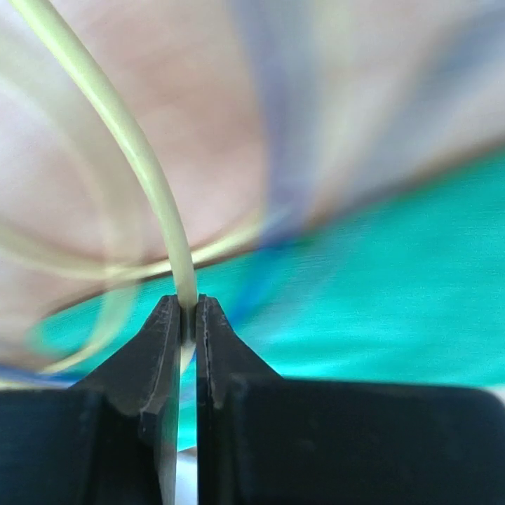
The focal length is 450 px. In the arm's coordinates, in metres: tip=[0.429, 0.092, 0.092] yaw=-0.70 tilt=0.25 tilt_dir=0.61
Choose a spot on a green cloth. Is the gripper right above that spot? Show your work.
Green cloth: at (448, 286)
Going straight down, the gripper lands at: (174, 189)
Offset right in the picture ~ 0.146 m
Offset up in the picture ~ -0.059 m
Picture right, in the arm's axes = (cos(yaw), sin(yaw)) = (cos(-0.70), sin(-0.70)) = (0.765, -0.644)
Picture up, in the arm's axes = (-sin(yaw), cos(yaw)) = (0.644, 0.765)
Move = offset right * picture right + offset up * picture up = 0.146 * (0.765, -0.644) + (-0.059) * (0.644, 0.765) = (0.074, -0.139) m
New position = tip + move = (0.429, 0.092) + (0.074, -0.139) = (0.503, -0.047) m
Length of the move = sqrt(0.074**2 + (-0.139)**2) = 0.157 m
Lined up (within 0.02 m)? 0.157 >= 0.02, so no
